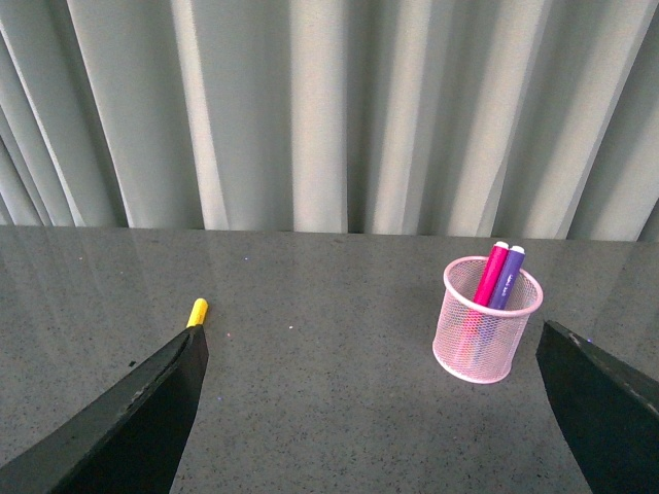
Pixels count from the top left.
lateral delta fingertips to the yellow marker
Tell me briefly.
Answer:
Should be 16 cm left.
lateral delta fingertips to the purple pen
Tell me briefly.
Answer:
Should be 15 cm right.
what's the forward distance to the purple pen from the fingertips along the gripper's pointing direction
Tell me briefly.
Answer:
Something like 23 cm.
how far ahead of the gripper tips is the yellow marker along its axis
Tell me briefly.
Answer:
I'd say 30 cm.
